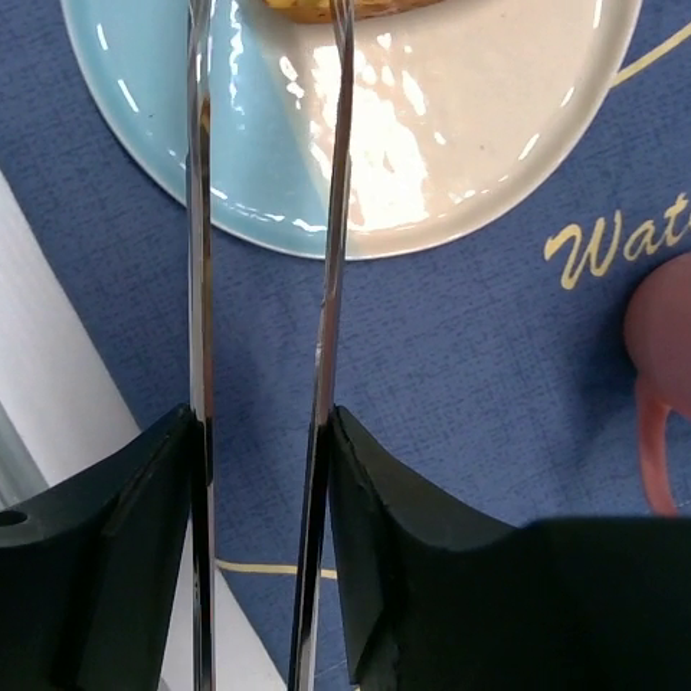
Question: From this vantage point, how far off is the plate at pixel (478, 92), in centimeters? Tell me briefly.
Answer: Roughly 21.2 cm.

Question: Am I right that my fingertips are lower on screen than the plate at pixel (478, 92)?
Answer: Yes.

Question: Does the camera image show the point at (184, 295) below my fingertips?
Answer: No.

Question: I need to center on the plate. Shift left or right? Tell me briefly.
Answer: Easy: right.

